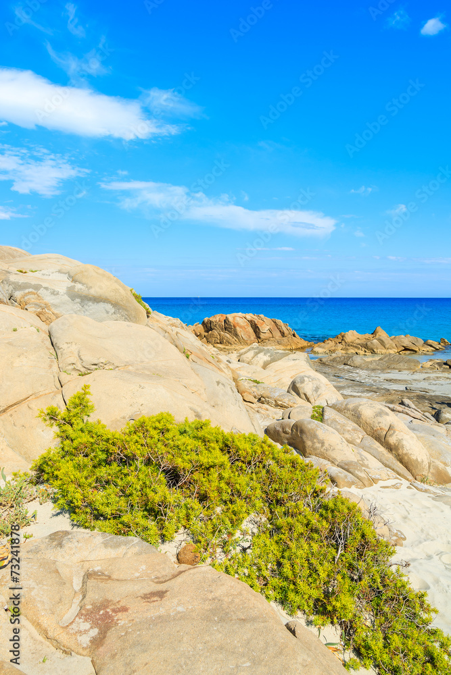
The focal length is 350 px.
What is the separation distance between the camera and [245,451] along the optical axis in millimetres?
6340

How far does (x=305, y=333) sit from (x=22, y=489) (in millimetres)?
56399

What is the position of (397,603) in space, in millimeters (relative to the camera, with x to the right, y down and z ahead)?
(2173, 3362, 4473)

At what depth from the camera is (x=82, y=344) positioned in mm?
8445

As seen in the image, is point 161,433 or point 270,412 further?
point 270,412

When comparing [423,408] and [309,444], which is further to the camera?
[423,408]

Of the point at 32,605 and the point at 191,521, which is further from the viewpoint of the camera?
the point at 191,521

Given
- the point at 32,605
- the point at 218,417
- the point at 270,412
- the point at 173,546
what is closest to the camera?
the point at 32,605

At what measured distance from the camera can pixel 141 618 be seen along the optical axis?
3338mm

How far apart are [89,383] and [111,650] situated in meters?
4.93

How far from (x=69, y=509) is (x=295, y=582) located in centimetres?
338

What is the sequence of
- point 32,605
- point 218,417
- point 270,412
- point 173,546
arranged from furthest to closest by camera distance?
point 270,412 > point 218,417 > point 173,546 > point 32,605

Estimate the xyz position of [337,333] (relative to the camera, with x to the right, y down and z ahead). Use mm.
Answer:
(18514, -613, 58531)

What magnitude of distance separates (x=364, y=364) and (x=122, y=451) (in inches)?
1195

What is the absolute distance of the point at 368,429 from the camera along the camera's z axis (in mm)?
11273

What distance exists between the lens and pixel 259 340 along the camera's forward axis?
137 ft

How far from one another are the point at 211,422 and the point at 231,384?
3561 millimetres

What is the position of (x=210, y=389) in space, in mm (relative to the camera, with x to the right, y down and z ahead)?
(-411, 1447, 9797)

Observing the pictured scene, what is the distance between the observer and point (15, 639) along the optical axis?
310 cm

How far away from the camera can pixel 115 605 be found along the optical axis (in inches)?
137

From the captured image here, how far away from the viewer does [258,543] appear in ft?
16.4

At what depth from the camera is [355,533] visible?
5.13 m

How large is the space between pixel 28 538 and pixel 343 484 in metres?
6.29
